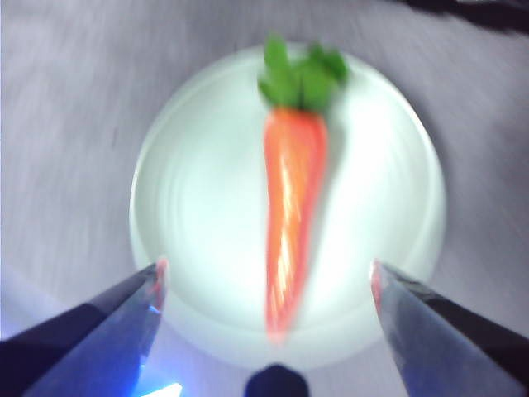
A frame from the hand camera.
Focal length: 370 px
1. Do you know how far the fingertips are from the plate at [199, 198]? Answer in cm. No need to be exact.
16 centimeters.
2. does the carrot fall within 20 centimeters of gripper tips
(Y/N)
Y.
